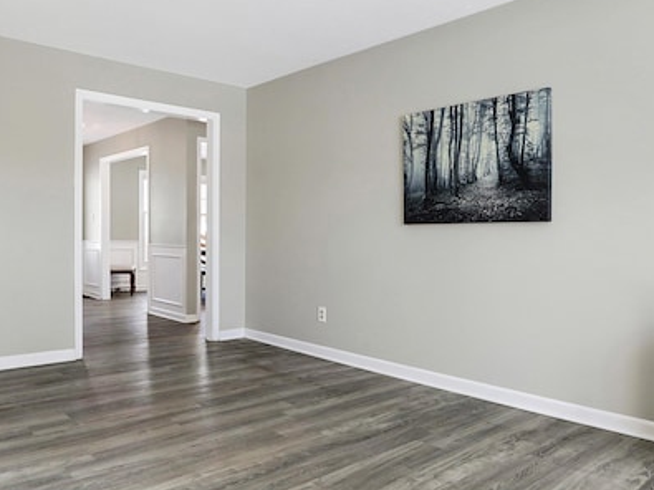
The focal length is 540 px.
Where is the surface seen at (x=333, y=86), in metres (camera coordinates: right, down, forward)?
(0.05, -1.37, 4.61)

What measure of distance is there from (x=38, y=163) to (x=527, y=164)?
3607 mm

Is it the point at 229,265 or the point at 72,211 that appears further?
the point at 229,265

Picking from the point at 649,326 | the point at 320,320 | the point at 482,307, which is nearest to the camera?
the point at 649,326

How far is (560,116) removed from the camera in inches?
129

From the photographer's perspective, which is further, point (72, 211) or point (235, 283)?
point (235, 283)

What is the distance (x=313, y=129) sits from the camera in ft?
15.7

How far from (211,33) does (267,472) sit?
10.1 feet

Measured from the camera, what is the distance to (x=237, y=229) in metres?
5.47

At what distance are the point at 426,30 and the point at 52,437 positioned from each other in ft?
11.7

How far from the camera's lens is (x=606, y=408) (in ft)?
10.4

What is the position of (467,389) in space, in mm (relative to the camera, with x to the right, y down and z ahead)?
(923, 963, 3747)

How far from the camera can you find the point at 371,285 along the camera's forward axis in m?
4.34

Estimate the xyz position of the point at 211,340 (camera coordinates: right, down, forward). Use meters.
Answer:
(-1.16, 0.94, 5.28)

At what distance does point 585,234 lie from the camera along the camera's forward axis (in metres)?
3.22

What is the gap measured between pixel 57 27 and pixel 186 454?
3.13 m

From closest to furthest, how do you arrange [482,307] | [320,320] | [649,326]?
[649,326] < [482,307] < [320,320]

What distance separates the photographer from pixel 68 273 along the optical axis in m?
4.28

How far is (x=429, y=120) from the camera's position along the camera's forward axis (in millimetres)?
3871

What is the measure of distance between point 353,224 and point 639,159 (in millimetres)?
2070

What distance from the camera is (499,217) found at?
3.54 meters

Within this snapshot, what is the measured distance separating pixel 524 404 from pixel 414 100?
2185 mm

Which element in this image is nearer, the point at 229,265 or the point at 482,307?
the point at 482,307
